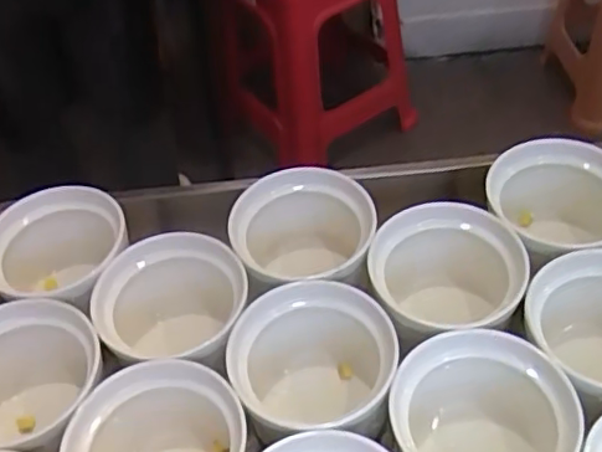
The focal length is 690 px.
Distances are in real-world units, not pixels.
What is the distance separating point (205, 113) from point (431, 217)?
1.028 m

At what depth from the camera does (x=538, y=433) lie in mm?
425

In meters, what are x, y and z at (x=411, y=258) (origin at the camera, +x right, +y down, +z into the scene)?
(0.076, 0.023, 0.474)

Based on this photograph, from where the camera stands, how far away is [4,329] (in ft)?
1.417

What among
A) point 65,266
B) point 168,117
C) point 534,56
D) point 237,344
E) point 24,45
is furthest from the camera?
point 534,56

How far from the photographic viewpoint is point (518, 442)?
1.349 ft

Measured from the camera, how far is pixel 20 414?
17.93 inches

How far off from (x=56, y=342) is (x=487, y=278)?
298 millimetres

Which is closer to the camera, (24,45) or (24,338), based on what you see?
(24,338)

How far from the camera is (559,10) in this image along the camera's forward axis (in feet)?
5.560

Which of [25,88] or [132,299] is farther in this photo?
[25,88]

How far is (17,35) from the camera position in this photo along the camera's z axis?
0.954 meters

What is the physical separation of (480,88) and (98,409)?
146.5 cm

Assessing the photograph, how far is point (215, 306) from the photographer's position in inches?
19.29

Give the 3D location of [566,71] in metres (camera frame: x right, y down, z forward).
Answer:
(0.636, -0.370, 1.658)

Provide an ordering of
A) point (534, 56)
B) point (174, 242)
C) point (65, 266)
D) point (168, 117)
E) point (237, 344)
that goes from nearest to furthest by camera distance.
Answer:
point (237, 344) → point (174, 242) → point (65, 266) → point (168, 117) → point (534, 56)

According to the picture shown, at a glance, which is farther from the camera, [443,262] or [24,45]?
[24,45]

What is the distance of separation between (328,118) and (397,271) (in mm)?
1100

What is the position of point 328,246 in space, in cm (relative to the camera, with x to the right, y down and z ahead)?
(2.1, 1.5, 52.0)

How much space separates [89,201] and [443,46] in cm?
153.0

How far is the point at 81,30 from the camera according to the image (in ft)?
3.447

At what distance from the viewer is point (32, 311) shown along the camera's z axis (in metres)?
0.430

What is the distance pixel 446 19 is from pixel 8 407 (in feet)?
5.304
